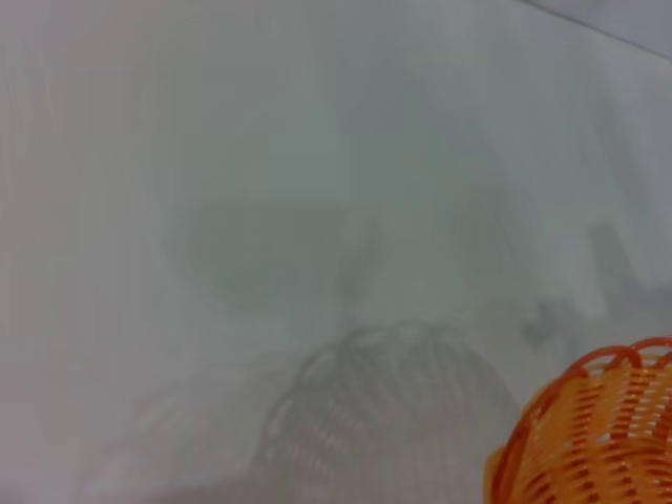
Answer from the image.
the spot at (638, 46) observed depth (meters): 0.720
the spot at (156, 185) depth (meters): 0.261
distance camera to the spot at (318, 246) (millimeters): 307
